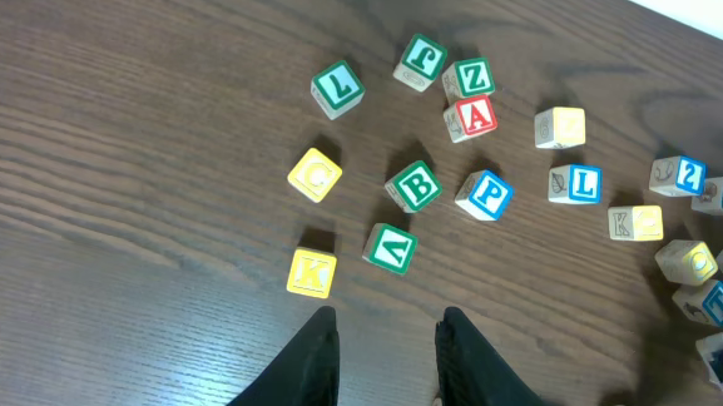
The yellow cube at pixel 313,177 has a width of 3.1 cm.
